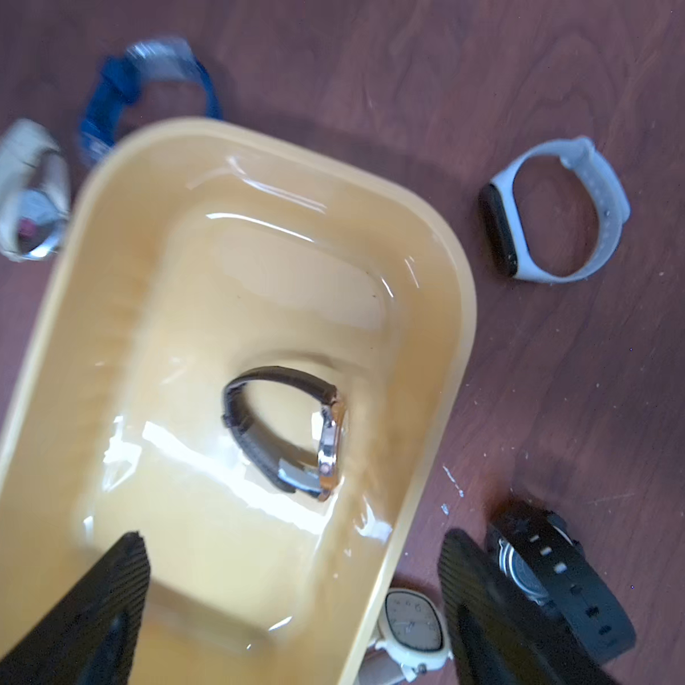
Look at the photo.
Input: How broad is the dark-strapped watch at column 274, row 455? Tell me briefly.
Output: 5.8 cm, roughly.
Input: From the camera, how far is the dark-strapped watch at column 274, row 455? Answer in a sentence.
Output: The dark-strapped watch at column 274, row 455 sits about 19.9 cm away.
